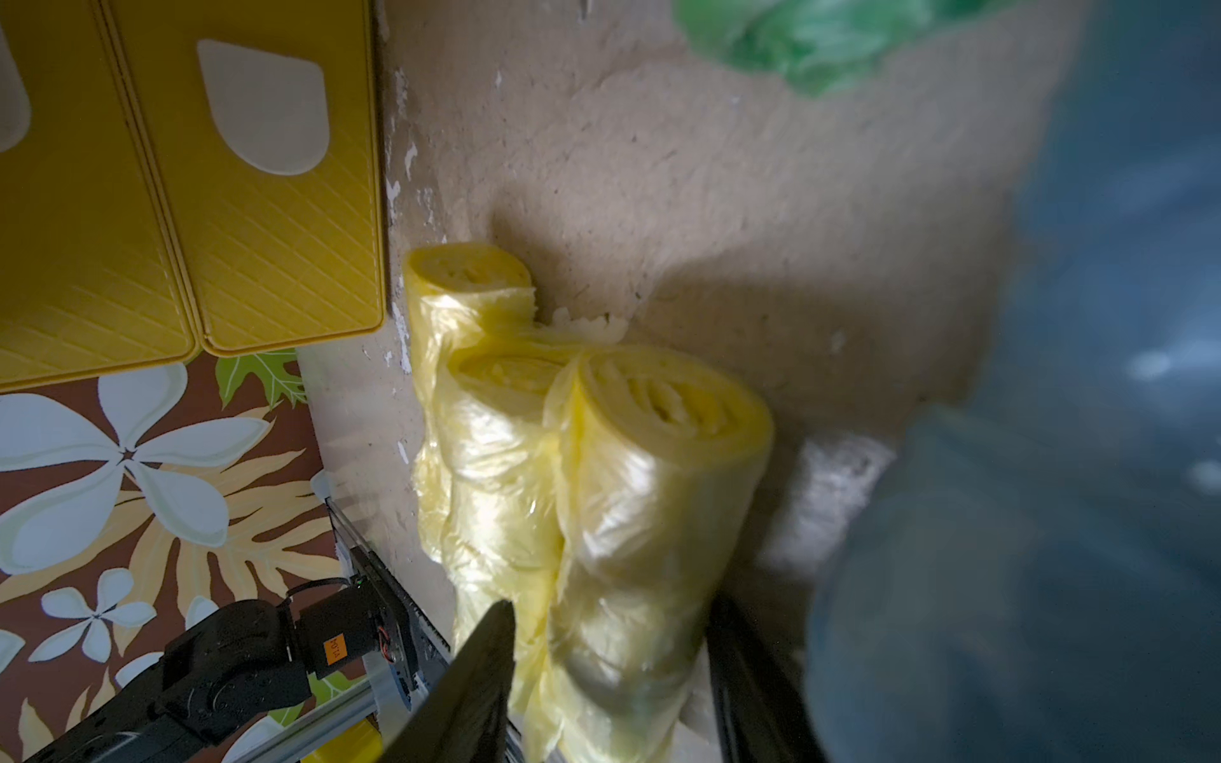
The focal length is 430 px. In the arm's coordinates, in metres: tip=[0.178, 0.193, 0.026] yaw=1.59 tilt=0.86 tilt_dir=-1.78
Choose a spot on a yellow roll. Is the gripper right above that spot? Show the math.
Yellow roll: pixel (663, 433)
Going straight down, the gripper lands at: (610, 624)
Offset right in the picture ≈ 0.018 m
Offset up in the picture ≈ 0.050 m
Picture right, in the arm's axes = (cos(yaw), sin(yaw)) = (cos(1.59), sin(1.59)) = (-0.019, 1.000)
Picture up, in the arm's axes = (-sin(yaw), cos(yaw)) = (-1.000, -0.019)
Move = offset right · picture right + offset up · picture up = 0.018 · (-0.019, 1.000) + 0.050 · (-1.000, -0.019) = (-0.050, 0.017) m
Goal = tip + move = (0.178, 0.193) + (-0.050, 0.017) = (0.128, 0.210) m
Length of the move = √((-0.050)² + 0.017²) = 0.053 m
Lined up (within 0.02 m)? 0.053 ≥ 0.02, so no
